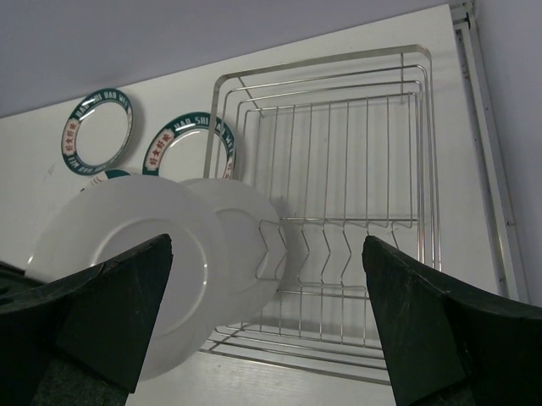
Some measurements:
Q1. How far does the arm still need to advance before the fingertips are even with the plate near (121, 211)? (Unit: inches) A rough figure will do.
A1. 4 in

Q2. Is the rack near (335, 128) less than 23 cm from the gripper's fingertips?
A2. Nope

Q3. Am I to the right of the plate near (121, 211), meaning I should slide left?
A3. Yep

